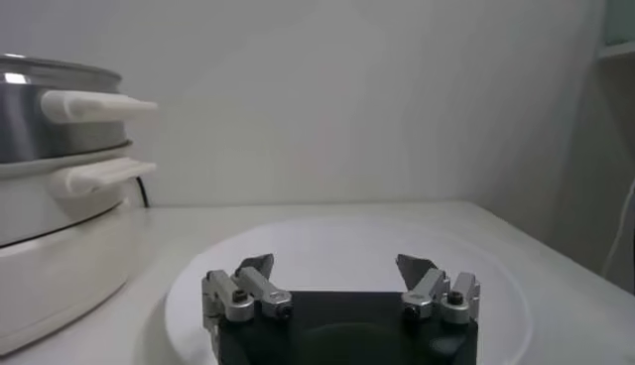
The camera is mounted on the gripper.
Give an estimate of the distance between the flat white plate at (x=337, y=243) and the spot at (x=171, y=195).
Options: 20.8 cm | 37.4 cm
37.4 cm
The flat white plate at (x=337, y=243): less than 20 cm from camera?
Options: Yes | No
No
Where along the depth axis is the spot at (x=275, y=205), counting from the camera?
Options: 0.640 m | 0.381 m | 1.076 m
0.640 m
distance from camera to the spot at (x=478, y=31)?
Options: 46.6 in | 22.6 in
22.6 in
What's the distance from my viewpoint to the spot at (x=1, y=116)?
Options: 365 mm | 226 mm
226 mm
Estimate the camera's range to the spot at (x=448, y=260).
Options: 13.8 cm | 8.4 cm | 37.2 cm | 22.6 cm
37.2 cm
